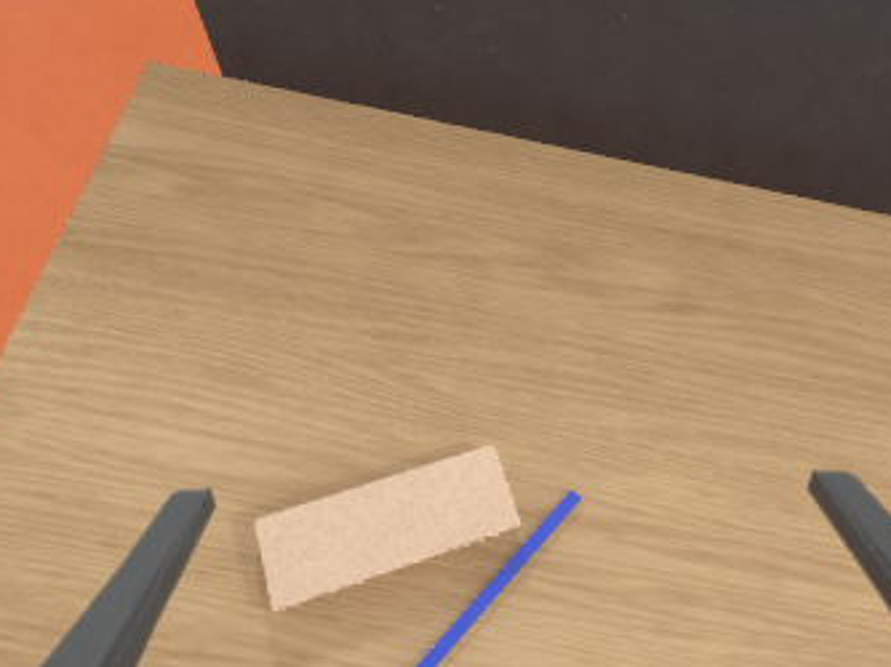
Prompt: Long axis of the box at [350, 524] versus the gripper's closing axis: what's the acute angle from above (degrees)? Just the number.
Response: 17

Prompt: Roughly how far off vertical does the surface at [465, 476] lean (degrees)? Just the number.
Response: 90

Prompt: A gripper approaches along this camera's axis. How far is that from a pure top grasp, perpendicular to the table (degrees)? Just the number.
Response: 23

